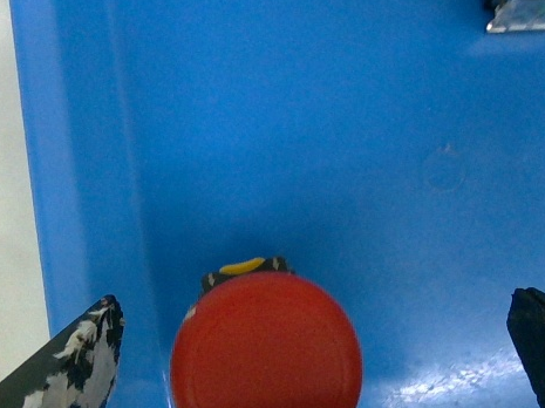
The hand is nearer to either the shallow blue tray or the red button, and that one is the red button.
